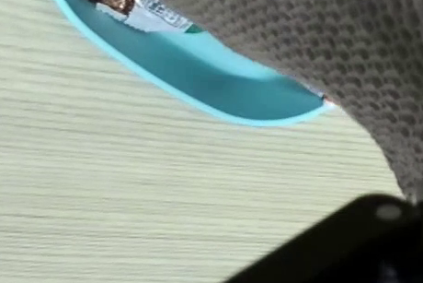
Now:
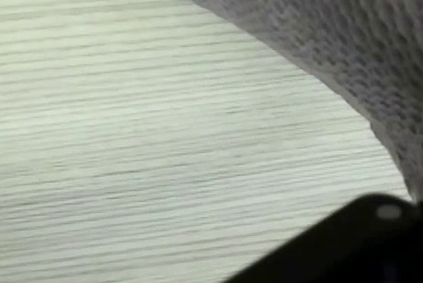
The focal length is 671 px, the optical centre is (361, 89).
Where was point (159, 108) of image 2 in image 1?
[78, 167]
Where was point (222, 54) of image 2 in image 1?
[150, 134]
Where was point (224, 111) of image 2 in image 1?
[137, 181]
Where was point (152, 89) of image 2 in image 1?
[76, 150]
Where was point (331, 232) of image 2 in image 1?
on the gripper
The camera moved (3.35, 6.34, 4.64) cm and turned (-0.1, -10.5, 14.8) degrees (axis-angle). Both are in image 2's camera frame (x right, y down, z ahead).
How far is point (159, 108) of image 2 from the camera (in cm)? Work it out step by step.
Same point in image 1: (78, 167)
Lens distortion: small
With the camera's turn undone = (78, 167) rotated by (0.1, 10.5, -14.8) degrees = (240, 212)
Shift in y = 212 - 108 = 104 px
Pixels from centre = 212 - 89 = 123 px
Depth = (focal length · move down - pixels from centre · move ahead) / shift = (671 · 6.34 - 123 · 4.64) / 104 = (4254.14 - 570.72) / 104 = 3683.42 / 104 = 35.4 cm
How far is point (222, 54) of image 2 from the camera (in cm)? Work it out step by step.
Same point in image 1: (150, 134)
Lens distortion: small
With the camera's turn undone = (150, 134) rotated by (0.1, 10.5, -14.8) degrees = (295, 166)
Shift in y = 166 - 54 = 112 px
Pixels from centre = 166 - 89 = 77 px
Depth = (focal length · move down - pixels from centre · move ahead) / shift = (671 · 6.34 - 77 · 4.64) / 112 = (4254.14 - 357.28) / 112 = 3896.86 / 112 = 34.8 cm
